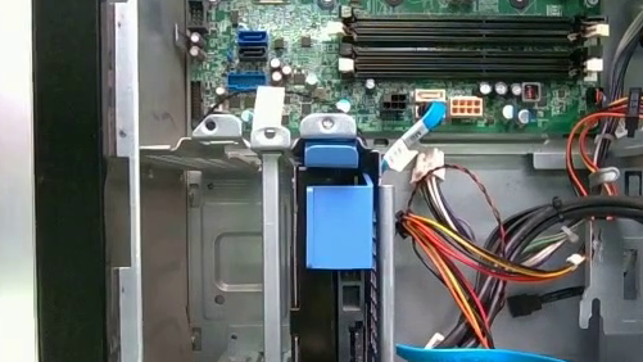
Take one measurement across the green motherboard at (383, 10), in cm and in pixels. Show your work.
True size ≈ 24.5 cm
Edge pixels: (189, 10), (600, 10)
Apparent size = 600 - 189 = 411 px
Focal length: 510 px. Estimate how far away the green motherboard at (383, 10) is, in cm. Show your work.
Depth = focal length * true size / apparent size = 510 * 24.5 / 411 = 30.4 cm
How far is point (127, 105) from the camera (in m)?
0.148
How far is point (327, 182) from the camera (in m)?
0.164
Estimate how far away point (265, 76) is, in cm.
29.4
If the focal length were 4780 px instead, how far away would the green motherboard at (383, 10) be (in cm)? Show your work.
Depth = focal length * true size / apparent size = 4780 * 24.5 / 411 = 284.9 cm
